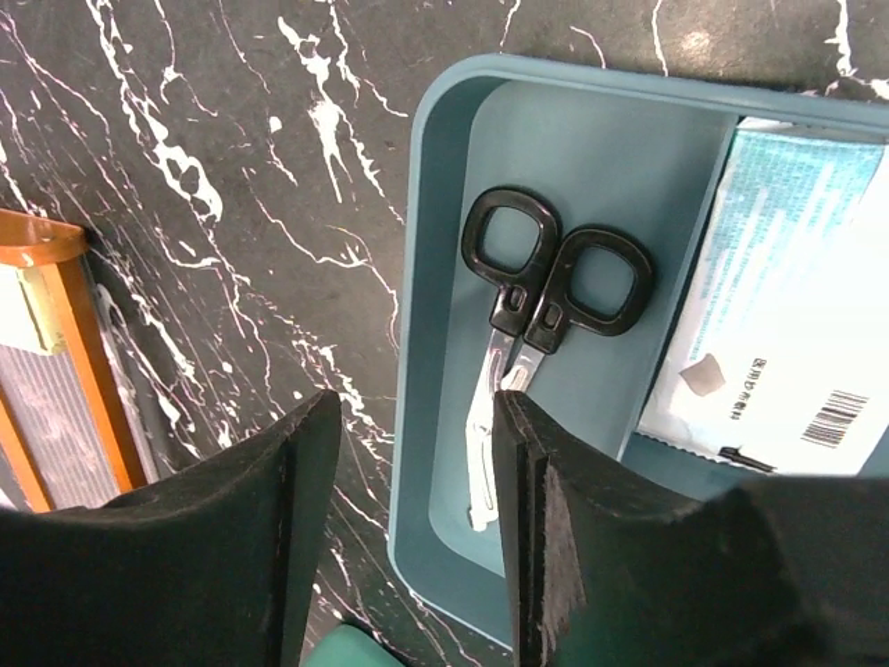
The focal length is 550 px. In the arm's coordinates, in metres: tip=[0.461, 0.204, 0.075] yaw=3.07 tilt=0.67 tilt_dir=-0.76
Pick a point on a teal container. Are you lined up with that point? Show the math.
Teal container: at (625, 152)
Going straight down, the gripper lands at: (498, 328)
Offset right in the image ≈ 0.033 m
Offset up in the image ≈ 0.060 m
Image right, in the arm's axes = (cos(yaw), sin(yaw)) = (cos(3.07), sin(3.07)) = (-0.997, 0.072)
Image up, in the arm's axes = (-sin(yaw), cos(yaw)) = (-0.072, -0.997)
Move = offset right * image right + offset up * image up = 0.033 * (-0.997, 0.072) + 0.060 * (-0.072, -0.997) = (-0.037, -0.057) m
New position = tip + move = (0.461, 0.204) + (-0.037, -0.057) = (0.424, 0.147) m
Distance to move = sqrt((-0.037)^2 + (-0.057)^2) = 0.068 m
Lined up (within 0.02 m)? 0.068 >= 0.02, so no
